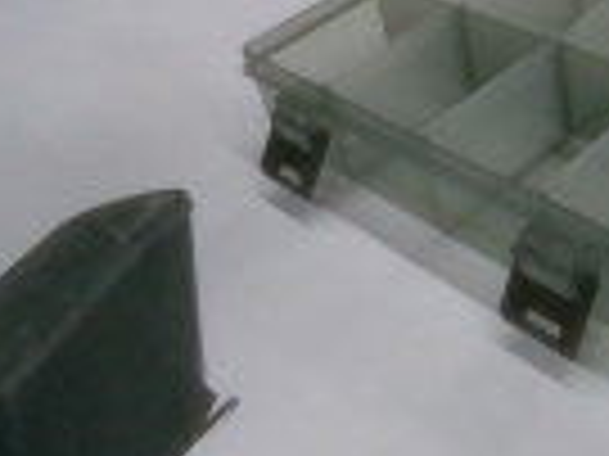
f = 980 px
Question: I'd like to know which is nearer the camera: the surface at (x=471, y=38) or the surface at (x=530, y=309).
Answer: The surface at (x=530, y=309).

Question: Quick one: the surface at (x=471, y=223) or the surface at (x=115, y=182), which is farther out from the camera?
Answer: The surface at (x=115, y=182).

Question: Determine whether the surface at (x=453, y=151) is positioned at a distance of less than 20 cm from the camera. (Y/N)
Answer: N.

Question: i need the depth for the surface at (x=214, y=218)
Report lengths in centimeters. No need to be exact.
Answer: 36 cm.

